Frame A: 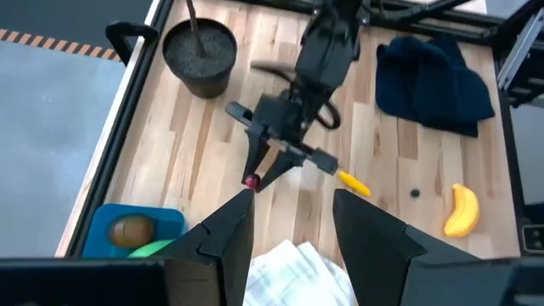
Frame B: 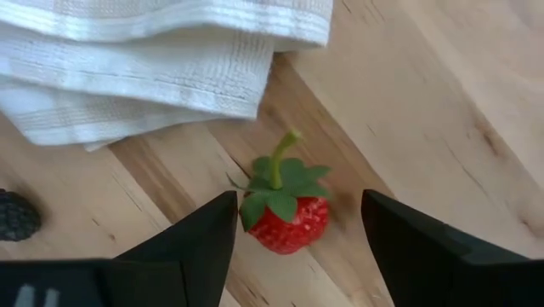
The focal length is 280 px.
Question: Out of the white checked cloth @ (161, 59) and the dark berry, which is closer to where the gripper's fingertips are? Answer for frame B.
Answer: The white checked cloth

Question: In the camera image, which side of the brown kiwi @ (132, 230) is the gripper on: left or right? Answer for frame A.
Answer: Right

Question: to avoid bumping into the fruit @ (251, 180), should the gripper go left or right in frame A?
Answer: Right

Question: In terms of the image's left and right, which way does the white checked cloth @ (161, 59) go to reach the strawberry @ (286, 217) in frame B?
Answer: Right

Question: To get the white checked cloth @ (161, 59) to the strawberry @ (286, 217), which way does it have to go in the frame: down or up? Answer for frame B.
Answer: Down

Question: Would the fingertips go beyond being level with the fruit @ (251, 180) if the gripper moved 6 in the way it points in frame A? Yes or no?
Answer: No

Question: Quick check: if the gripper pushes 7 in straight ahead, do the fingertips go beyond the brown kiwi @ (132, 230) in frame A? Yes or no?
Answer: No

